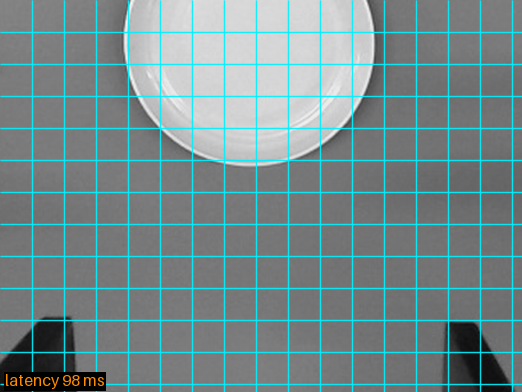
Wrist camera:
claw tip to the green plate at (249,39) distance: 37 centimetres
